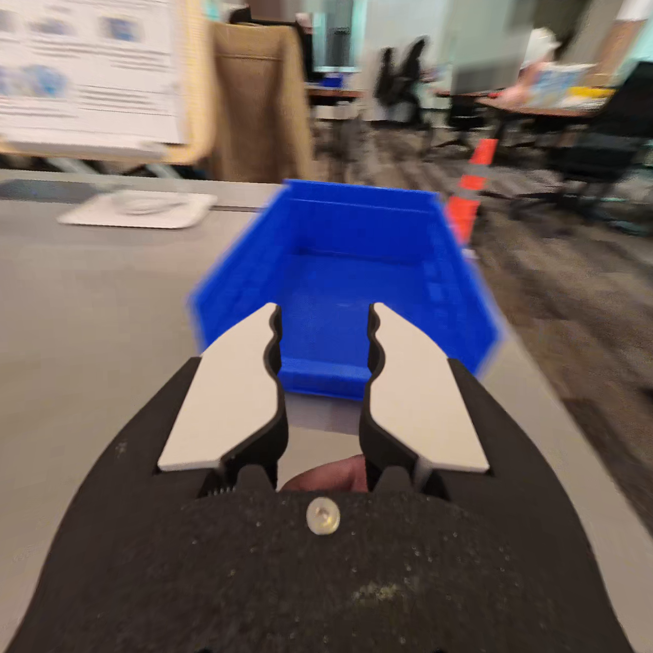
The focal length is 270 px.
| farther one between the point at (586, 418) and the point at (493, 455) | point at (586, 418) |
| depth at the point at (336, 102) (m) | 1.990 |
| farther from viewpoint the point at (55, 492) vs the point at (44, 167) | point at (44, 167) |
| the point at (433, 430) camera range (m) | 0.069 |
| dist the point at (493, 455) to the point at (586, 418) (m) | 1.438 |
